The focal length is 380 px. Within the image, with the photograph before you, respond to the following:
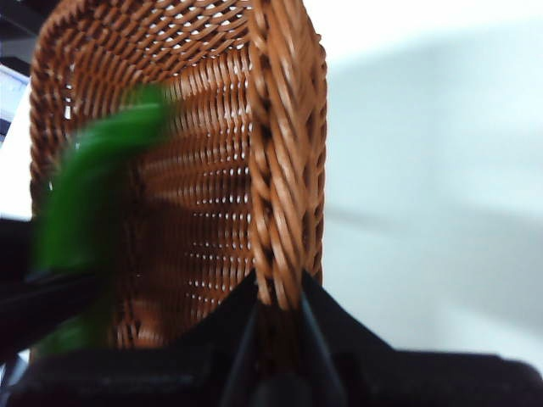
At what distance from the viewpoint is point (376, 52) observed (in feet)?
1.10

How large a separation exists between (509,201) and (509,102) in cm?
7.0

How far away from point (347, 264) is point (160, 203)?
0.482ft

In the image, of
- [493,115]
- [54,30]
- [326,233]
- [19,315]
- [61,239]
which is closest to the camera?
[19,315]

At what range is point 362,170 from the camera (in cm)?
31.0

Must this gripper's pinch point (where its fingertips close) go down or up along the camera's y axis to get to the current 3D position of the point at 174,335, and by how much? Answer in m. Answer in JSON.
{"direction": "down", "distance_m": 0.048}

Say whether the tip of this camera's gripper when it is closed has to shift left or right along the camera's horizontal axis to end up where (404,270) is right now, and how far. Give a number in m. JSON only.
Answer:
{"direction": "right", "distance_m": 0.088}

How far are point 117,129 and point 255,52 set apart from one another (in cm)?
11.8

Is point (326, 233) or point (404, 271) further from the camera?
point (326, 233)

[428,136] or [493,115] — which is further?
[428,136]

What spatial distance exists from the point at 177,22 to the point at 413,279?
219 millimetres

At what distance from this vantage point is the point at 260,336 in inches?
4.39

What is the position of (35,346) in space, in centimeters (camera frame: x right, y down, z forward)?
(-11.1, 6.6, 17.6)

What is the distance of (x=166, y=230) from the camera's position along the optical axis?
0.24m

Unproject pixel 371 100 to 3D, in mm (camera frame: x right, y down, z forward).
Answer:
(78, -86, 323)

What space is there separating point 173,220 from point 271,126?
5.74 inches

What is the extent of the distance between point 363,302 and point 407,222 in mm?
67

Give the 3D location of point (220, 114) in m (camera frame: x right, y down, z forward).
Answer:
(-0.032, -0.049, 0.214)

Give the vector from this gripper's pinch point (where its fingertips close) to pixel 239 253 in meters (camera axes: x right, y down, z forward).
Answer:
(-0.021, -0.002, 0.078)

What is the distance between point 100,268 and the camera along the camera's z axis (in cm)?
20.9

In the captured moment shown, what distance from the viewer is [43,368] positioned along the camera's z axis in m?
0.06

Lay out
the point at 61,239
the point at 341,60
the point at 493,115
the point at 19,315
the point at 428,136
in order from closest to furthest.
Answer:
the point at 19,315, the point at 61,239, the point at 493,115, the point at 428,136, the point at 341,60

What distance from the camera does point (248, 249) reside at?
0.20 m

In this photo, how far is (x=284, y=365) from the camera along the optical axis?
106mm

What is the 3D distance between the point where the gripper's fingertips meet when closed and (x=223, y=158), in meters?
0.11

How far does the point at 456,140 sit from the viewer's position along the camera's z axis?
0.28 metres

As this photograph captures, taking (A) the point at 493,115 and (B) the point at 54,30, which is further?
(A) the point at 493,115
